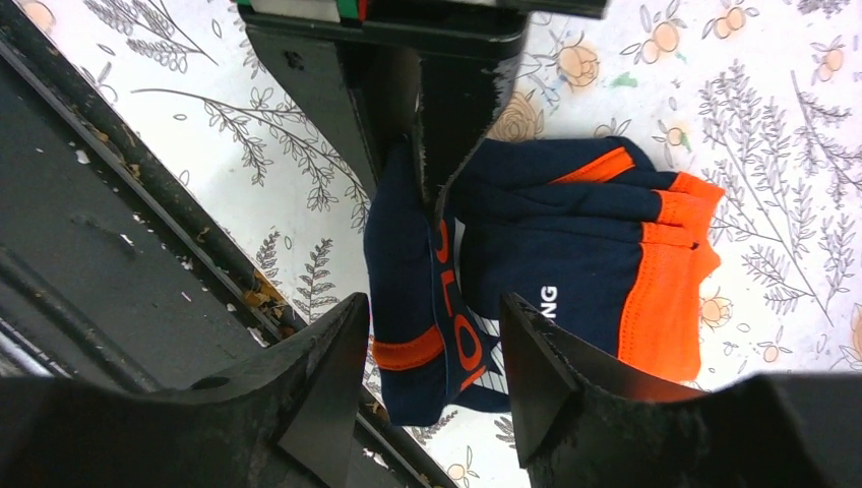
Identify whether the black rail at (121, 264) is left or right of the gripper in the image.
Left.
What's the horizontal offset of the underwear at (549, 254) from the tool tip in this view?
Right 2 inches.
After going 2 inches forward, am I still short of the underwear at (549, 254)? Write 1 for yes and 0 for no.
0
